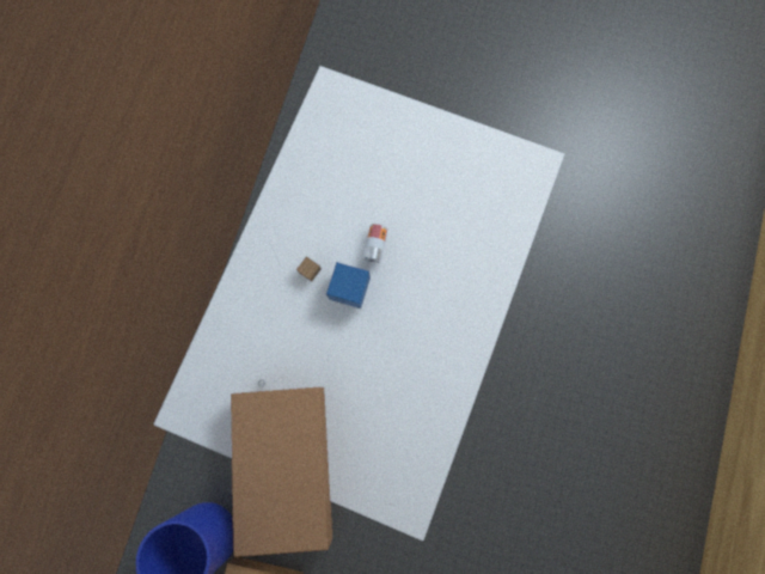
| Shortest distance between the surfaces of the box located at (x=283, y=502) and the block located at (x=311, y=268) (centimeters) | 14.8 cm |
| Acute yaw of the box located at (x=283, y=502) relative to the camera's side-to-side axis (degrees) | 86° |
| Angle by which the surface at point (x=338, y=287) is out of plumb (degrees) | 90° |
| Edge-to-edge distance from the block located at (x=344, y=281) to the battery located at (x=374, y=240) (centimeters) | 2.1 cm |
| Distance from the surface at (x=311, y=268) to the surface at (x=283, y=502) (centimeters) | 30.5 cm |
